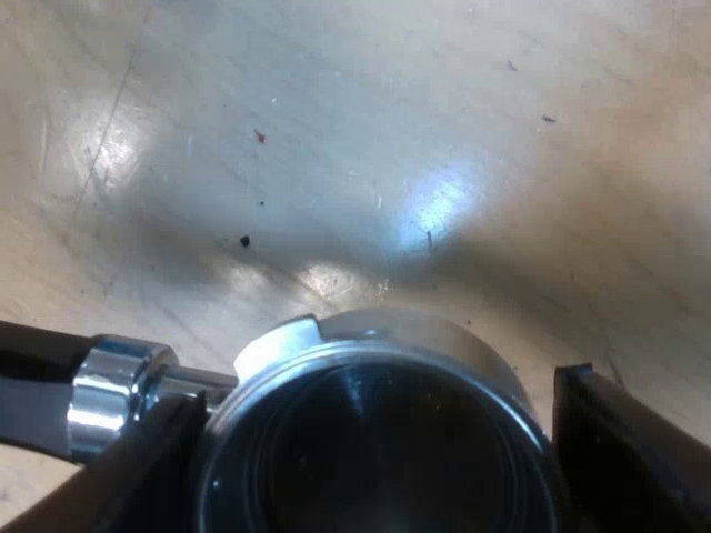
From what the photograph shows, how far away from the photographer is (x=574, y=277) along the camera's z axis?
230 mm

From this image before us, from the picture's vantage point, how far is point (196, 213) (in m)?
0.256

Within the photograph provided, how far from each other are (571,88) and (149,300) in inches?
6.78

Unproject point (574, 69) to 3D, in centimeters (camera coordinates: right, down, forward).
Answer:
(6.7, -6.7, 22.0)

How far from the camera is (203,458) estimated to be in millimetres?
100

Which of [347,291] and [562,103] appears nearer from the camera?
[562,103]

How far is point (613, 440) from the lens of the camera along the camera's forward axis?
0.091 m

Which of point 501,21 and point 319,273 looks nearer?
point 501,21

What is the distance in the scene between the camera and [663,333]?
22.6 cm

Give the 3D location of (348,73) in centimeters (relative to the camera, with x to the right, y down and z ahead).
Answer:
(-0.6, -7.1, 23.6)

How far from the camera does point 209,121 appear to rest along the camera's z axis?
0.817 ft

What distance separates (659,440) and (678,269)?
15.3 centimetres

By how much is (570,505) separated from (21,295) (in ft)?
0.798

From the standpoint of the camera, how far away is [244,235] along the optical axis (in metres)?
0.253

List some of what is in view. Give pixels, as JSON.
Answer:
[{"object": "holder", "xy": [333, 355]}]

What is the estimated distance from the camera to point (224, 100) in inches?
9.71
